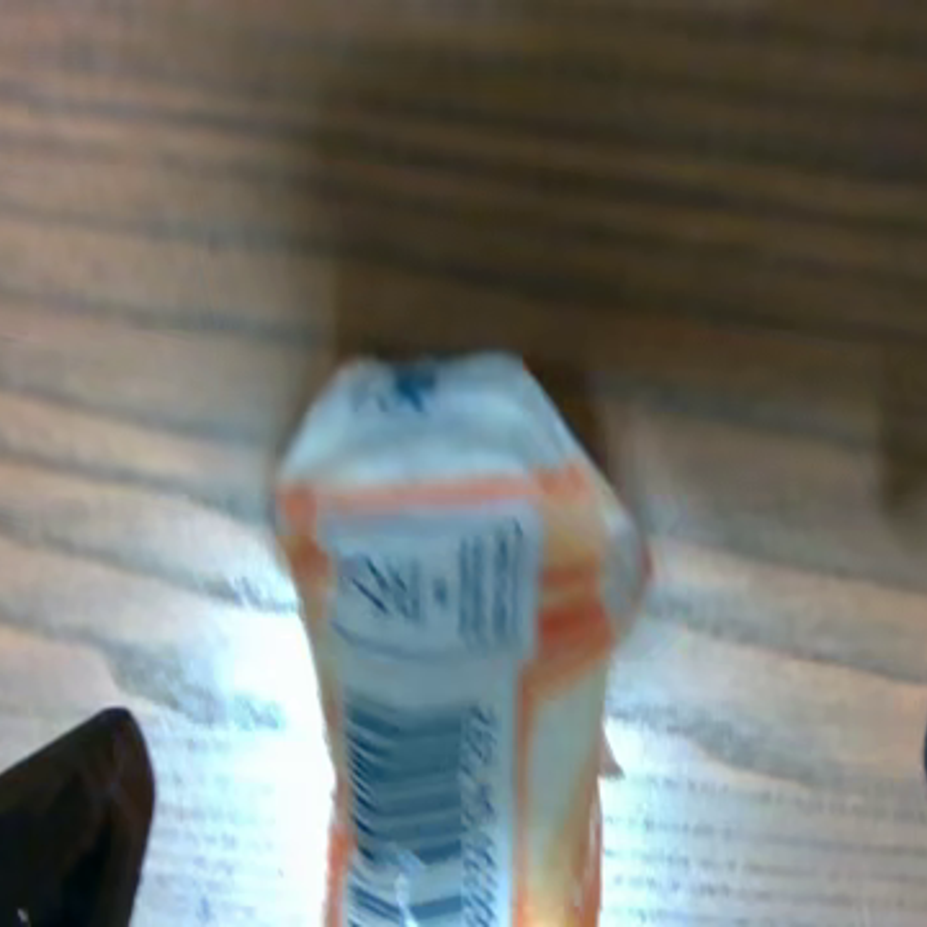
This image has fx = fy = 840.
- How far does the orange-and-white packet sit to either side of the jaws in centimetres? Use a full sentence.
- The TCP must translate sideways to align with the orange-and-white packet, by 0.5cm to the left.
- What's the camera's distance to the orange-and-white packet in centimetres? Use a full sentence.
- The orange-and-white packet sits 7.6cm from the camera.
